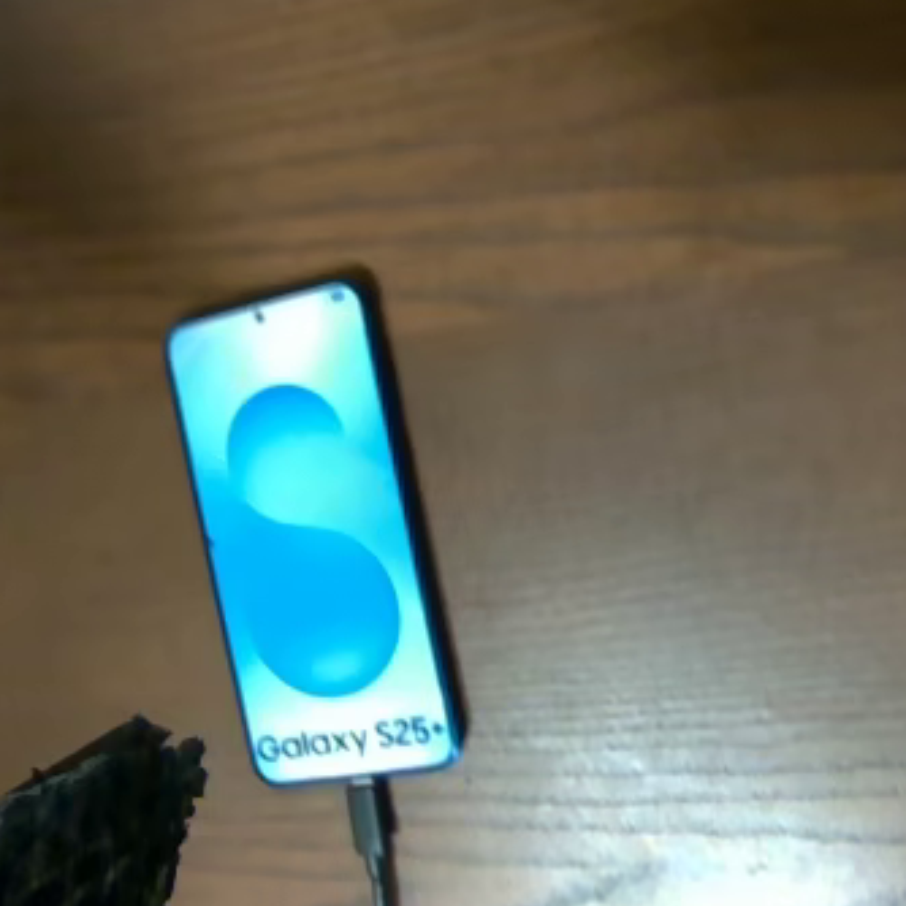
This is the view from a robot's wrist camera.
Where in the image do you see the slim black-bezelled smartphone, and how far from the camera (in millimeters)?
column 310, row 527, 284mm

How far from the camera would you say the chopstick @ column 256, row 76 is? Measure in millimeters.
I can't tell, because I don't see any chopstick.

